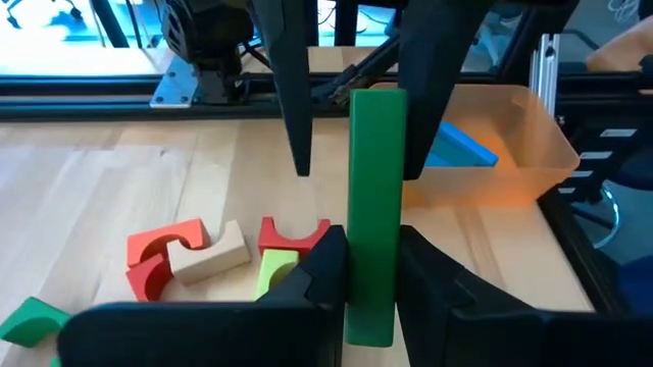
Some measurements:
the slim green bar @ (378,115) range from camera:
0.088 m
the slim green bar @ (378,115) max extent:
0.075 m
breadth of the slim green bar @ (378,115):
0.015 m
